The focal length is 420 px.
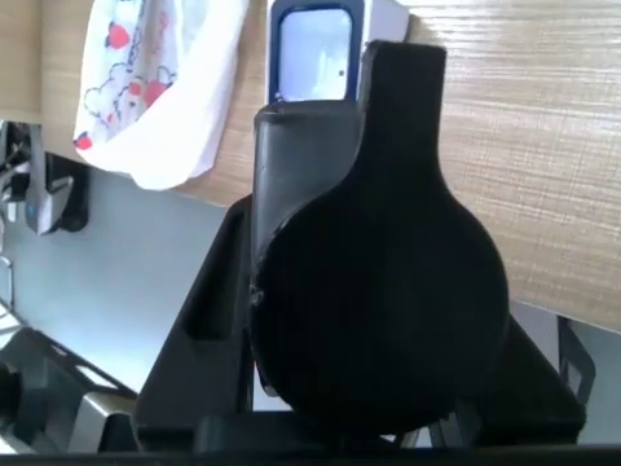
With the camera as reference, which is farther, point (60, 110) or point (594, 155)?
point (60, 110)

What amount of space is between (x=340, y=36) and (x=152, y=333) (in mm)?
1798

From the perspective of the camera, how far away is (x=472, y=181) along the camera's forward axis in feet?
1.03

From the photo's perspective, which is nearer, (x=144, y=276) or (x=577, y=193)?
(x=577, y=193)

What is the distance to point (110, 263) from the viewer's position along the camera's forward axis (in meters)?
2.00

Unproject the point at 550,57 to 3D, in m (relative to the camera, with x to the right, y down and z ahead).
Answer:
(0.155, -0.114, 0.281)

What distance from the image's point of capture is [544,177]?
28.9 cm

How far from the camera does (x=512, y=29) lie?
0.29 meters

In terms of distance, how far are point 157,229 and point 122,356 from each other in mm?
692

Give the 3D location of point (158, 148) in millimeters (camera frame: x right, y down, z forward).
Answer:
(-151, -84, 411)

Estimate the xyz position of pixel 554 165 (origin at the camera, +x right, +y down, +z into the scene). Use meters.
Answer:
(0.159, -0.045, 0.285)

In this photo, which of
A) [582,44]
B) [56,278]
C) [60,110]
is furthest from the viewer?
[56,278]

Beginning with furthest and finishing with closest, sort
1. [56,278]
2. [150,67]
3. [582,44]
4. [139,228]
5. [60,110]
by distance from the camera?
[56,278] > [139,228] > [60,110] > [150,67] > [582,44]

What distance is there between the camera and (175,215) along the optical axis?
66.79 inches

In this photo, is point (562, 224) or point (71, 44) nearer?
point (562, 224)

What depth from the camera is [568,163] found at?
280mm

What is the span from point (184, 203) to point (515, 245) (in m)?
1.50

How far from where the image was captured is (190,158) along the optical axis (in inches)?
17.26

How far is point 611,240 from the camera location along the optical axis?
10.68 inches

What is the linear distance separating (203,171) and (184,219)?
126.5 centimetres

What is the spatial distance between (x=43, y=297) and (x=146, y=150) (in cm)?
252.8

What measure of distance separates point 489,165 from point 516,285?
8.7 centimetres

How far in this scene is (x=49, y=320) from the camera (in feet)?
7.89
